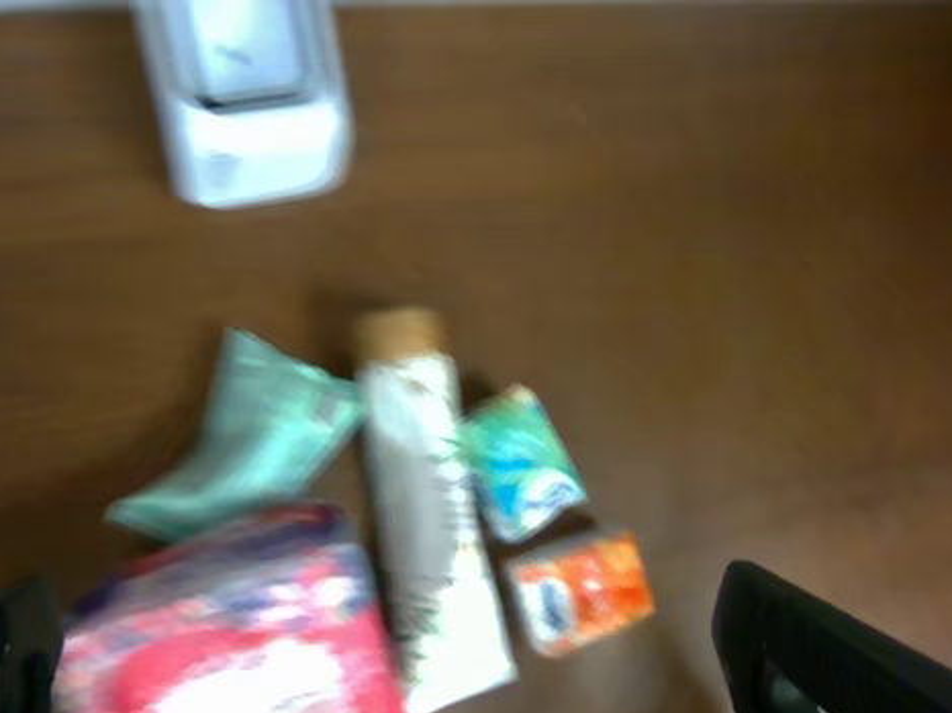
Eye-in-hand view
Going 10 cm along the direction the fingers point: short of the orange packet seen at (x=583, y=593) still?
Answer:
yep
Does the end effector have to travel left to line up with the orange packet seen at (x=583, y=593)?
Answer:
nope
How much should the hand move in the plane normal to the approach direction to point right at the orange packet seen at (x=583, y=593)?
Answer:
right: 10.9 cm, down: 20.7 cm
